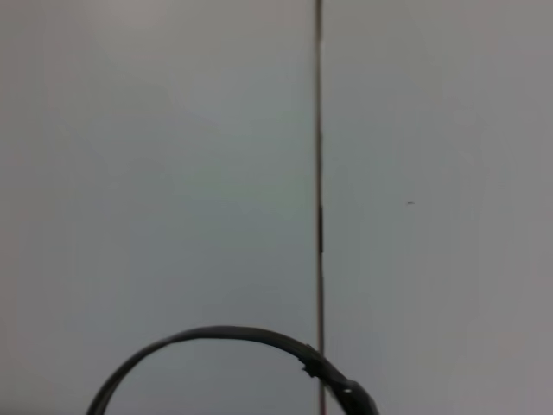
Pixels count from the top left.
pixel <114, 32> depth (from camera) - 504 millimeters
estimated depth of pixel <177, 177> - 487 millimeters
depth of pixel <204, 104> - 481 millimeters
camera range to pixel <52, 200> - 516 millimeters
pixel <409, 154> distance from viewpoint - 434 millimeters
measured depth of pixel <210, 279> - 478 millimeters
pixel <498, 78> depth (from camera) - 419 millimeters
